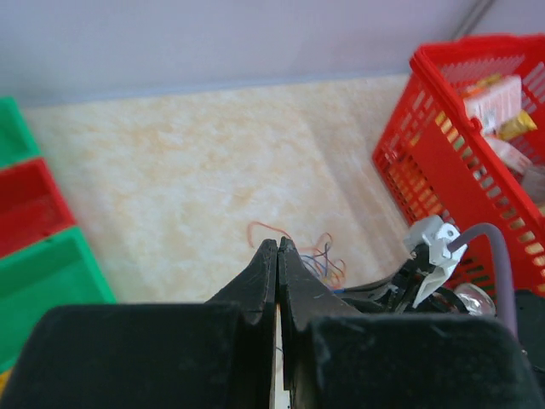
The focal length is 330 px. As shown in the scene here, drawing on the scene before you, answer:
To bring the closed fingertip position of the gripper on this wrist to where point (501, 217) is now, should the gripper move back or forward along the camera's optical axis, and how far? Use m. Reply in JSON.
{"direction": "forward", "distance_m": 0.273}

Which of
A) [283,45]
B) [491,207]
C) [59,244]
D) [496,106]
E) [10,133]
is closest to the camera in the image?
[59,244]

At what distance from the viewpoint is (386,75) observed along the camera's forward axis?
2.695 feet

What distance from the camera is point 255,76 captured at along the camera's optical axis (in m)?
0.70

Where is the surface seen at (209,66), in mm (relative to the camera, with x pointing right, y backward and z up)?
(-130, -642, 269)

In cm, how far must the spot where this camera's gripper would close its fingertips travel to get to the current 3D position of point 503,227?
39.9

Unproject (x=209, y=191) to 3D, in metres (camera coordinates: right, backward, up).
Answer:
(-0.114, -0.566, 0.023)

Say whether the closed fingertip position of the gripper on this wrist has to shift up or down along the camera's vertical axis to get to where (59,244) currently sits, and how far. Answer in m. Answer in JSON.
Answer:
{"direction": "down", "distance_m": 0.029}

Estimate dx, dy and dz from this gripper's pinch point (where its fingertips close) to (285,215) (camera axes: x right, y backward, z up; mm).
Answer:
(14, -425, 2)

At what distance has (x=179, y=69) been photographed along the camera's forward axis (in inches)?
24.56

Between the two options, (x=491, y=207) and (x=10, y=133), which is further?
(x=10, y=133)

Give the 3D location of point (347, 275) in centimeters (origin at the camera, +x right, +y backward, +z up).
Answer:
(11.7, -54.7, -11.6)

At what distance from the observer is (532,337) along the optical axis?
23.5cm

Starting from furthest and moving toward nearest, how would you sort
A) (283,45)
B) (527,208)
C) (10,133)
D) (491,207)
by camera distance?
(283,45)
(10,133)
(491,207)
(527,208)

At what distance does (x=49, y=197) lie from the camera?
493 mm

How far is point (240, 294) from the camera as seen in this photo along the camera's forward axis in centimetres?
8.5

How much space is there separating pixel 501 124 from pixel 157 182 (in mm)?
621

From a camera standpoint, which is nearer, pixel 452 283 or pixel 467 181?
pixel 467 181

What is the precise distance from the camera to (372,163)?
2.208 ft

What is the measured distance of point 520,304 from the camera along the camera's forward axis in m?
0.25

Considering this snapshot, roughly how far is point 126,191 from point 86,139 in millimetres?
126

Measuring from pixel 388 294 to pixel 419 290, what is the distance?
1.35 inches

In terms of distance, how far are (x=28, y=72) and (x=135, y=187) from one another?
251 mm

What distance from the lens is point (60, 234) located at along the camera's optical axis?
1.321ft

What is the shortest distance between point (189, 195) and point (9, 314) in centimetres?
28.3

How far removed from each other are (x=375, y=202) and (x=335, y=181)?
0.283ft

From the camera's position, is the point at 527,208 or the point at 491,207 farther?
the point at 491,207
